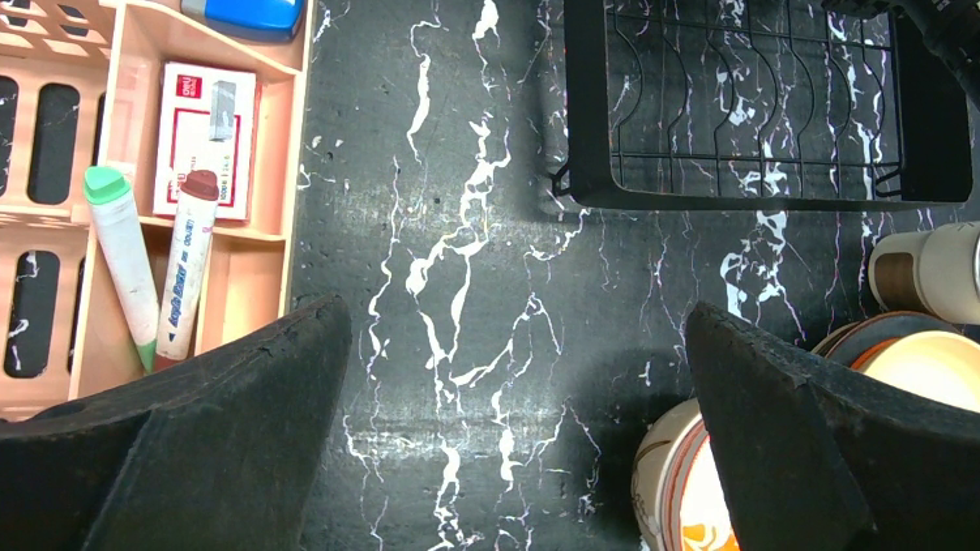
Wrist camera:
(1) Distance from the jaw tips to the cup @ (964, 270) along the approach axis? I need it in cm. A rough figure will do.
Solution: 14
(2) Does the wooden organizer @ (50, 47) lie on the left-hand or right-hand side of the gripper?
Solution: left
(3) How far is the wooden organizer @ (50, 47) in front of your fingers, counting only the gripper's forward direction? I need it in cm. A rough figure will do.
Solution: 14
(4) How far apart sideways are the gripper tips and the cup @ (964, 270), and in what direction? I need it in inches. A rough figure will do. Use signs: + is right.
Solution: 11
